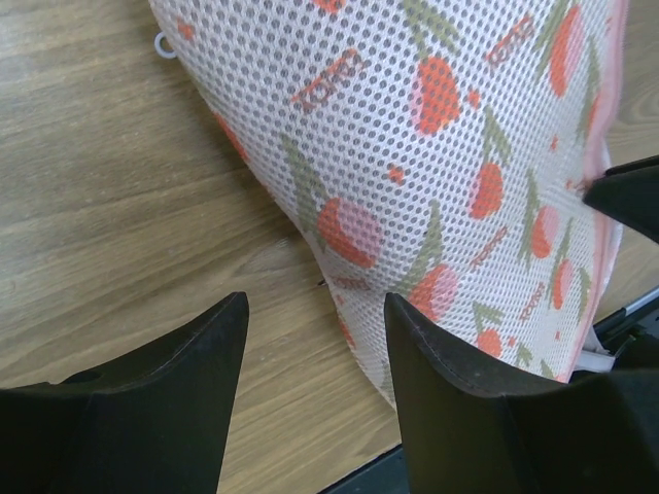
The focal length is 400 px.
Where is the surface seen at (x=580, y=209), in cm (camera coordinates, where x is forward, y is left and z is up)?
(19.2, -11.9, 2.0)

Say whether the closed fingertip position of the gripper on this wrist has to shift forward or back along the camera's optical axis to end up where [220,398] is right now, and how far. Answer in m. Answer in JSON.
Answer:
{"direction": "back", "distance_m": 0.036}

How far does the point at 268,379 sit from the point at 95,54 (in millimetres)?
163

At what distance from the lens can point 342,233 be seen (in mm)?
140

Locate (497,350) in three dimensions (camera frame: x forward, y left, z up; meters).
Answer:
(0.188, -0.078, -0.046)

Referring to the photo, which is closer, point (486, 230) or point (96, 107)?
point (96, 107)

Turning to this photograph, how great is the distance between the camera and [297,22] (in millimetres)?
105

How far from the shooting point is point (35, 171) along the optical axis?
0.133m

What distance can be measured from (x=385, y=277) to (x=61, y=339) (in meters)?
0.130

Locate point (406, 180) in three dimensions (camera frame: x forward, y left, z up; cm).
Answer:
(13.1, -2.4, 2.3)

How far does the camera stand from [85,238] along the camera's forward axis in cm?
14.8

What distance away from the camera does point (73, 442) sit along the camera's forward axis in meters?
0.053

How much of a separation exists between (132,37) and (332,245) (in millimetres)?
96

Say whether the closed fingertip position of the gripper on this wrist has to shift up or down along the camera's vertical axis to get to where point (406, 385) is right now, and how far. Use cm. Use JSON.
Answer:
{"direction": "down", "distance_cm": 1.7}

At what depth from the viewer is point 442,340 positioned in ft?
0.319

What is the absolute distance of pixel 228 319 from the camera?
0.399ft

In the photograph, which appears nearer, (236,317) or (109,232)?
(236,317)

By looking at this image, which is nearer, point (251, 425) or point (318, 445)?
point (251, 425)

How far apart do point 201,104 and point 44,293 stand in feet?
0.300

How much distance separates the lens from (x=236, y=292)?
0.463 ft

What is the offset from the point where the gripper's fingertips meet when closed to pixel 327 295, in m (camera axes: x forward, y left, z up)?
(0.061, -0.004, -0.004)

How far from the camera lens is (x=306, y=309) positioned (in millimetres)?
207

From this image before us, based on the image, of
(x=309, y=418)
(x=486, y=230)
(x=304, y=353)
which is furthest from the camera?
(x=309, y=418)

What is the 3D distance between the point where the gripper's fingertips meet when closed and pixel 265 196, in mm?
54

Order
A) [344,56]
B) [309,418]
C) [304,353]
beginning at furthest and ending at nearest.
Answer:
[309,418]
[304,353]
[344,56]

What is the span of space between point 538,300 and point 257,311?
137mm
